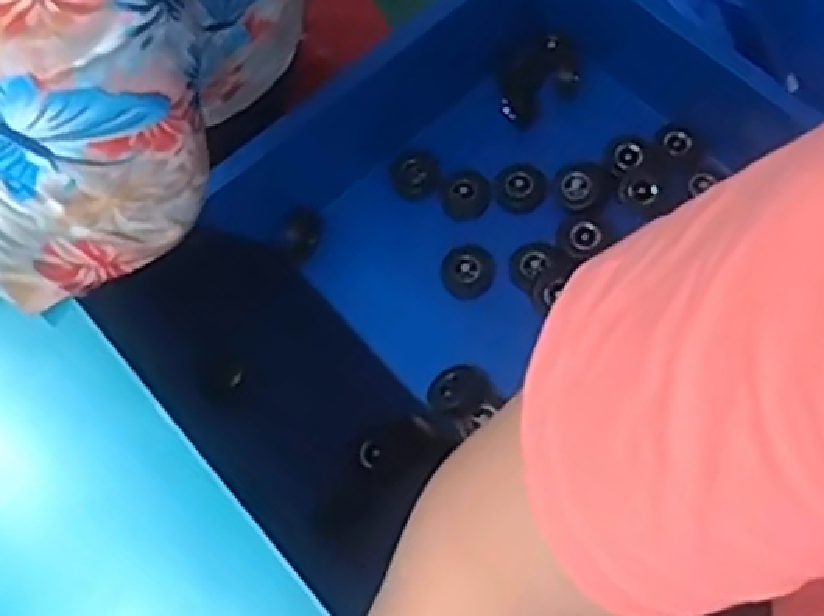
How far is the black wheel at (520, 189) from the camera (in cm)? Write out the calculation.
Edges: (496, 188), (546, 189)
Actual size ~ 3.9 cm
Apparent size = sqrt((546 - 496)**2 + (189 - 188)**2) = 50 px
Focal length ~ 960 px
Depth = focal length * actual size / apparent size = 960 * 3.9 / 50 = 74.9 cm
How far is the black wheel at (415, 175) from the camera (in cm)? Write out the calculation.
Edges: (389, 174), (441, 174)
Actual size ~ 4.1 cm
Apparent size = 441 - 389 = 52 px
Depth = focal length * actual size / apparent size = 960 * 4.1 / 52 = 75.7 cm
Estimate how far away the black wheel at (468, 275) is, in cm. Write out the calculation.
Edges: (468, 244), (468, 300)
Actual size ~ 4.3 cm
Apparent size = 300 - 244 = 56 px
Depth = focal length * actual size / apparent size = 960 * 4.3 / 56 = 73.7 cm
